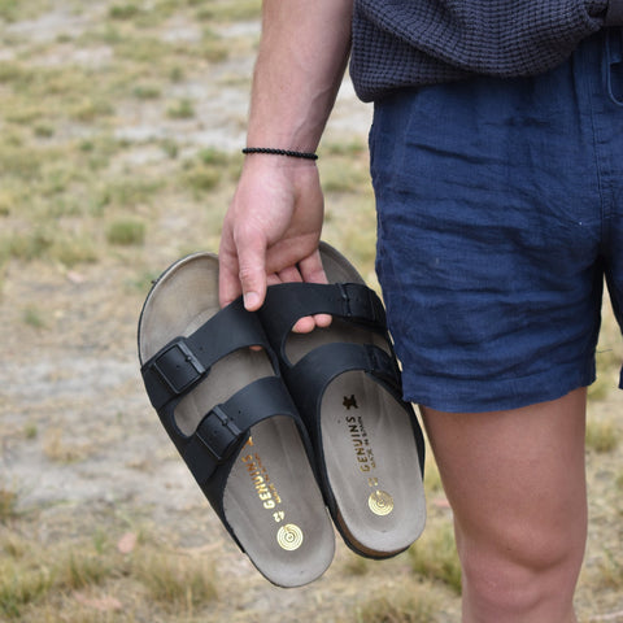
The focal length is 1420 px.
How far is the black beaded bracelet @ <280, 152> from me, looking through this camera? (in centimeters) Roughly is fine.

108 centimeters.

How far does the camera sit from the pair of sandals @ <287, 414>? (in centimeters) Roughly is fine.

112 centimeters.

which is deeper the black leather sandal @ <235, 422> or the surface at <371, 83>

The black leather sandal @ <235, 422>.

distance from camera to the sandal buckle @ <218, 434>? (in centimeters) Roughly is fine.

112 centimeters.

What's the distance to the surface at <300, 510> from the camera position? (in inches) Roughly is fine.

46 inches.

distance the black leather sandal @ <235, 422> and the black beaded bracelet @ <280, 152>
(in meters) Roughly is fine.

0.22 meters.

